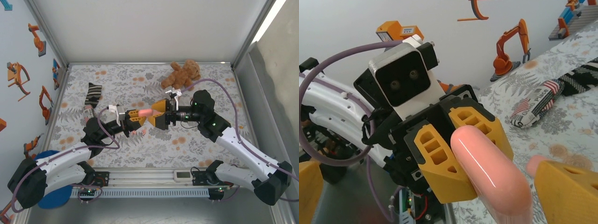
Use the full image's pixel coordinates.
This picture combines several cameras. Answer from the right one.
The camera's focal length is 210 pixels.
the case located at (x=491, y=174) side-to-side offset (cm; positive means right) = +3
